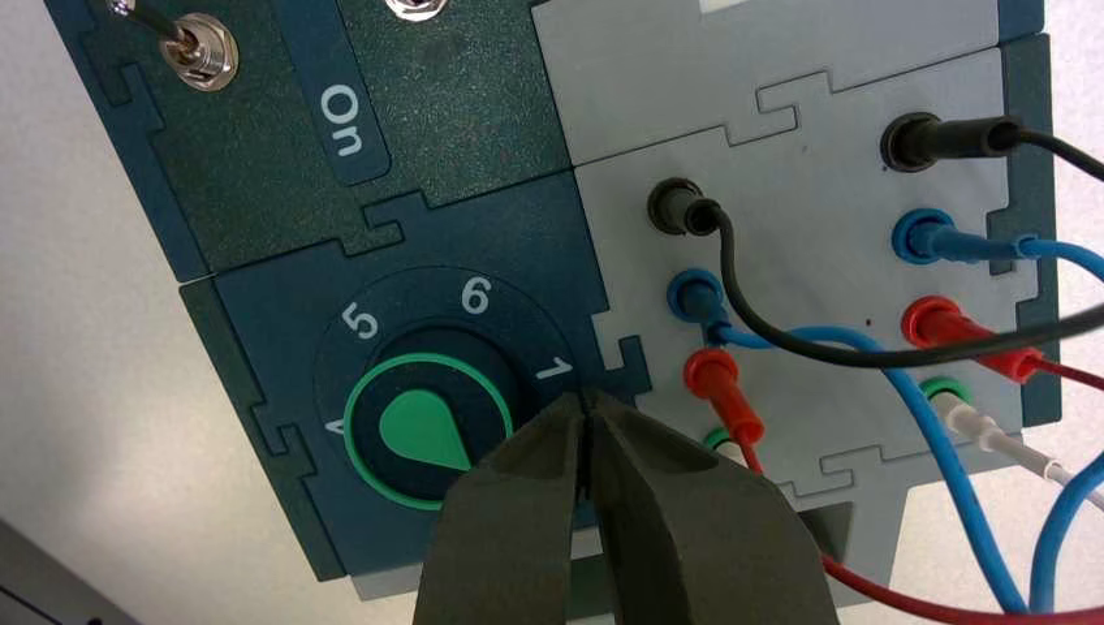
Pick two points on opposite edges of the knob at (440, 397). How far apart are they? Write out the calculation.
Real span ≈ 4.6 cm
Edge pixels: (362, 478), (493, 345)
Span in the image = √((493 − 362)² + (478 − 345)²) = 187 px
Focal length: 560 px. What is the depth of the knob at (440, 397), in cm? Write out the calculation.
Depth = focal length × real span / span in the image = 560 × 4.6 / 187 = 13.8 cm
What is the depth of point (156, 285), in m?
0.238
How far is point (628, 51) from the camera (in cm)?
12.7
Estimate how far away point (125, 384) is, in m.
0.253
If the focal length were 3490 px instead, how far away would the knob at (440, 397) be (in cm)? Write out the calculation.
Depth = focal length × real span / span in the image = 3490 × 4.6 / 187 = 85.9 cm
